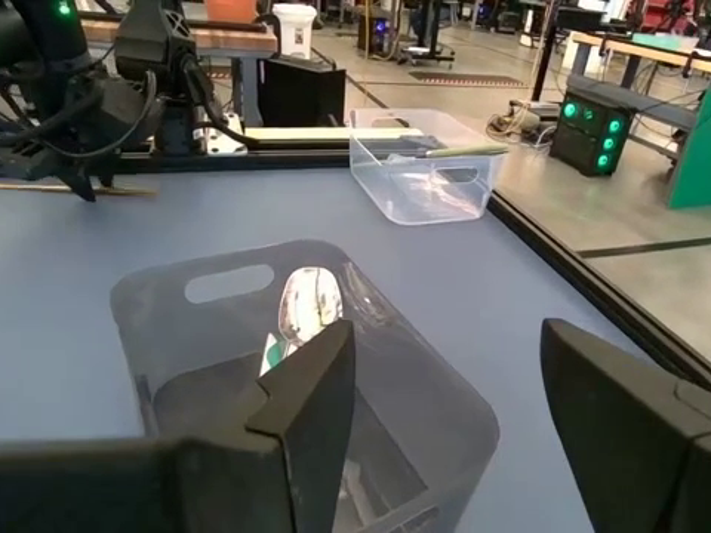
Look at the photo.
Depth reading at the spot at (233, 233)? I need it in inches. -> 19.6 inches
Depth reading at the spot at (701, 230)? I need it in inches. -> 106.2 inches
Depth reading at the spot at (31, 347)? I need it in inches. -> 13.7 inches
